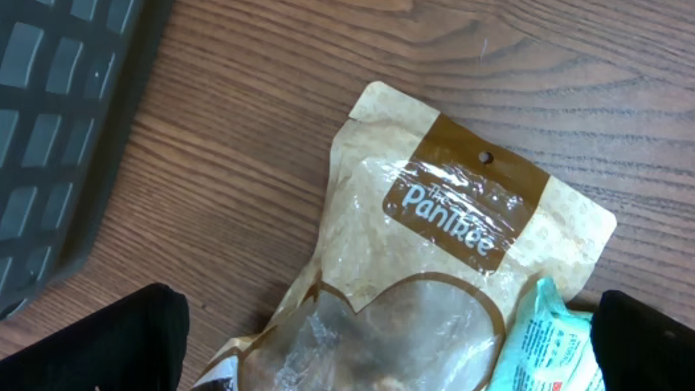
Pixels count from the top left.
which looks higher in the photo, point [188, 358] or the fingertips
the fingertips

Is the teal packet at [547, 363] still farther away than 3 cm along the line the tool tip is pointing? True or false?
true

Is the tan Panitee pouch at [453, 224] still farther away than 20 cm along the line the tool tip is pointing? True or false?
false

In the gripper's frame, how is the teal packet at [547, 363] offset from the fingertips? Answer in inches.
right by 3.1 in, down by 4.2 in and forward by 2.7 in

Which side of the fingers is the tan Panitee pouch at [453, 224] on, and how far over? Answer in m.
right by 0.036 m

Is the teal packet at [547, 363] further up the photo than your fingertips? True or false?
false

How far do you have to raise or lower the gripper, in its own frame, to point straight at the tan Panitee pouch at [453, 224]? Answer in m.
down by 0.057 m

